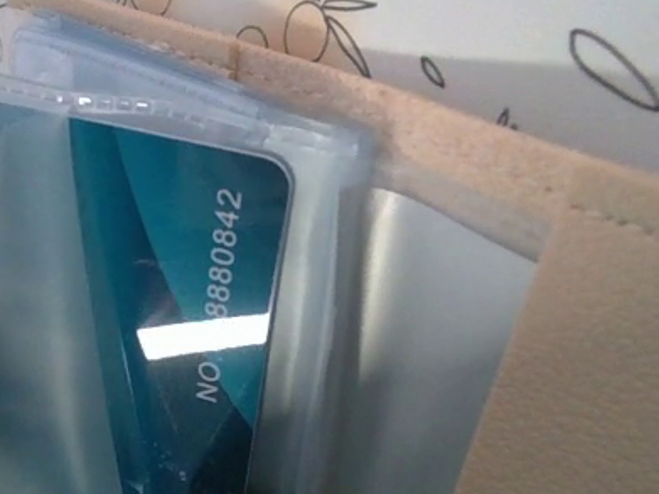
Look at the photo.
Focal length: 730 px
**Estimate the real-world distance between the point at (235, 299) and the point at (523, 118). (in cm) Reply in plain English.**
Straight line: 3.4 cm.

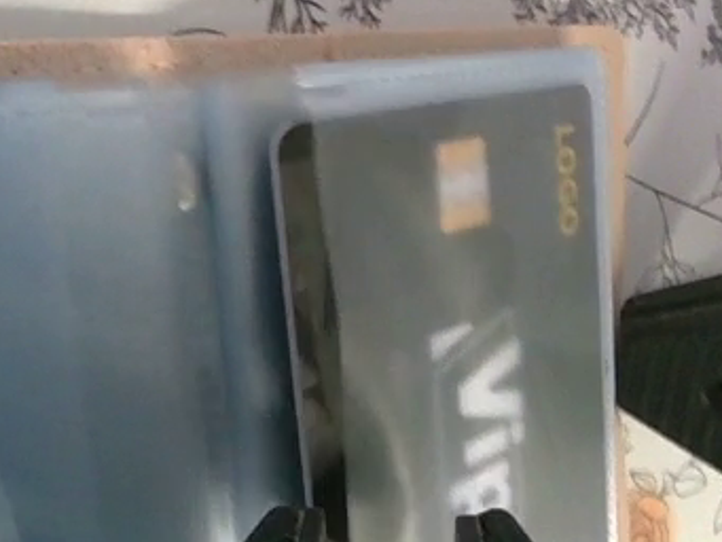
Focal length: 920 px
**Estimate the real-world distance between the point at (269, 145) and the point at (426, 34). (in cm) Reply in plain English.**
Straight line: 3.7 cm.

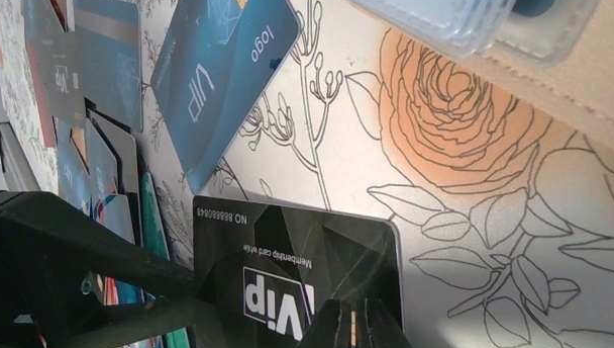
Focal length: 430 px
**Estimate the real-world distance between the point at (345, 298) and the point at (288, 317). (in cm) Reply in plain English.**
Straight line: 2.4 cm.

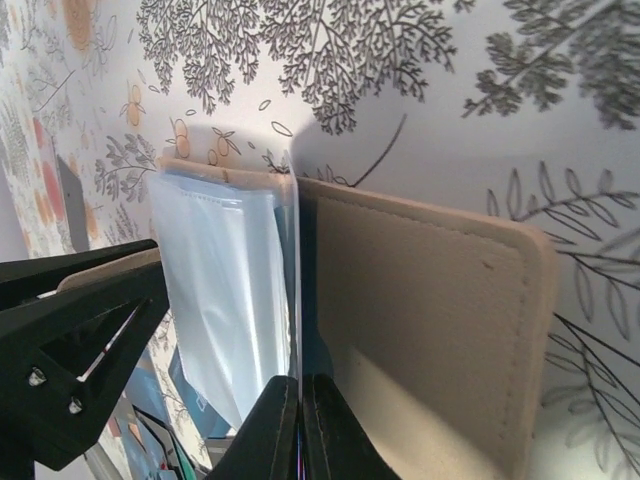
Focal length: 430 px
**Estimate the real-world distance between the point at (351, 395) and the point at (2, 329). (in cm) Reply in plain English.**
Straight line: 12.0 cm.

